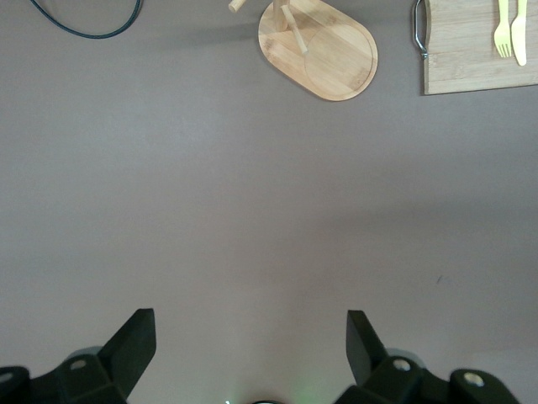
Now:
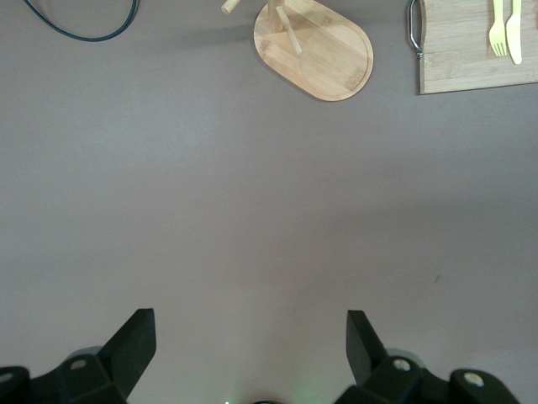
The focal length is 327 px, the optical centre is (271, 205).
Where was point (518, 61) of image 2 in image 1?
[523, 63]
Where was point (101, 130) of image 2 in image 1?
[104, 128]
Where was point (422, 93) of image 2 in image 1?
[426, 93]
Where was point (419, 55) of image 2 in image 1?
[424, 55]
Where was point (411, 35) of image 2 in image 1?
[416, 36]
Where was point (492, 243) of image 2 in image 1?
[494, 245]
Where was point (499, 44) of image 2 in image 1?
[504, 45]
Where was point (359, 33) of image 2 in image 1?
[364, 33]
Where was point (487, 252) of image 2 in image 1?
[490, 254]
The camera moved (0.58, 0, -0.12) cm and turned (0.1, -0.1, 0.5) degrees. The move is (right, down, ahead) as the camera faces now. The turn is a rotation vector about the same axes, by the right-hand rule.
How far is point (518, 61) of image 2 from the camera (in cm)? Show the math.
In image 1: (523, 63)
Lens distortion: small
Without the rotation = (523, 63) rotated by (-0.1, 0.1, -0.5) degrees = (522, 61)
Parallax in x = 522 - 518 = 4 px, too small to triangulate
Estimated depth ~ 55.7 cm
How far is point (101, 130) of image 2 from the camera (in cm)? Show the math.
In image 1: (104, 128)
Lens distortion: small
Without the rotation = (104, 128) rotated by (-0.1, 0.1, -0.5) degrees = (104, 130)
Parallax in x = 104 - 101 = 3 px, too small to triangulate
Estimated depth ~ 60.2 cm
